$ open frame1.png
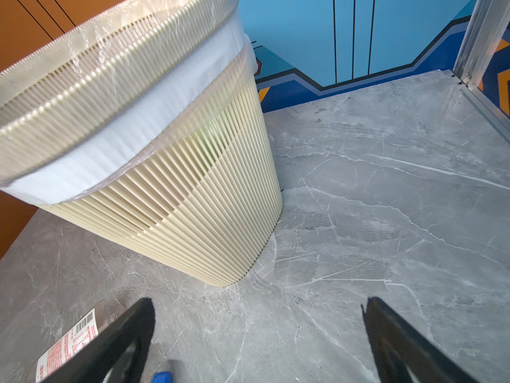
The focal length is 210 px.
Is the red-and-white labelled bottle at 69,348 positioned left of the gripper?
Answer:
yes
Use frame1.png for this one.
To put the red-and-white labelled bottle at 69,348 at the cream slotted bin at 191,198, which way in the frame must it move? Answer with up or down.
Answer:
up
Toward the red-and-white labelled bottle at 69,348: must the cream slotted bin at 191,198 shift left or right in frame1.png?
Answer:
left
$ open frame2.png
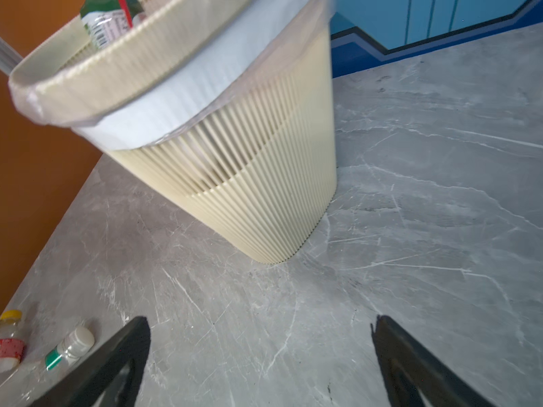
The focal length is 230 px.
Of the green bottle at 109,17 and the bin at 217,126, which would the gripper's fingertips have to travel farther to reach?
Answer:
green bottle
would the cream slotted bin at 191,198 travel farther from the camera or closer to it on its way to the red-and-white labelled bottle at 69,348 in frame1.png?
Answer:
farther
